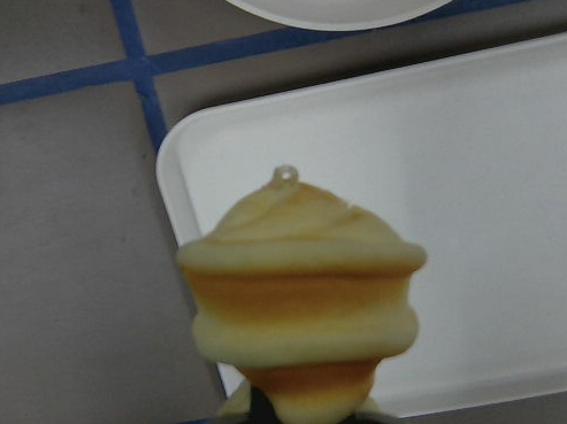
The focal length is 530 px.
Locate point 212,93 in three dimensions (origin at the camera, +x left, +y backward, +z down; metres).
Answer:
(0.036, -0.268, -0.060)

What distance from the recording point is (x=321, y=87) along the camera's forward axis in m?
0.261

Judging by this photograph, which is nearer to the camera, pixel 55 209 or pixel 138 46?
pixel 138 46

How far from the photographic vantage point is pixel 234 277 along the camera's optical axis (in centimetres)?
11.4

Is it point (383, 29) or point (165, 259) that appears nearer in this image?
point (383, 29)

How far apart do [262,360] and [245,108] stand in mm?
176

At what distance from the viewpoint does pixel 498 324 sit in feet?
1.090

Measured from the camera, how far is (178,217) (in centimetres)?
28.9

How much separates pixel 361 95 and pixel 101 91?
0.430 feet

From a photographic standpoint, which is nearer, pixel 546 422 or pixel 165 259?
pixel 165 259

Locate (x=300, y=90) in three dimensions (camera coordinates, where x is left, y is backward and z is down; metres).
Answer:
(-0.008, -0.263, -0.060)

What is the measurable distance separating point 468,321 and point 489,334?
0.69 inches

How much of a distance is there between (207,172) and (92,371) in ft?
0.519

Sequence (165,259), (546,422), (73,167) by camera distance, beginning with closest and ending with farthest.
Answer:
(73,167)
(165,259)
(546,422)

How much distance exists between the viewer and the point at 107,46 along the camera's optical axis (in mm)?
256

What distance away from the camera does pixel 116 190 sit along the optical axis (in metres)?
0.288

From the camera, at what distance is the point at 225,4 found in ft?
0.822

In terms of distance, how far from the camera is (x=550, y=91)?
274 millimetres

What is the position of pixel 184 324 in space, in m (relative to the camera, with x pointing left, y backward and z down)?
(0.061, -0.327, 0.069)

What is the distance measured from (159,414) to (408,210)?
212 millimetres

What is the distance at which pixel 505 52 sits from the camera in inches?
10.28

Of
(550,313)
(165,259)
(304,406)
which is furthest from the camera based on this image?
(550,313)
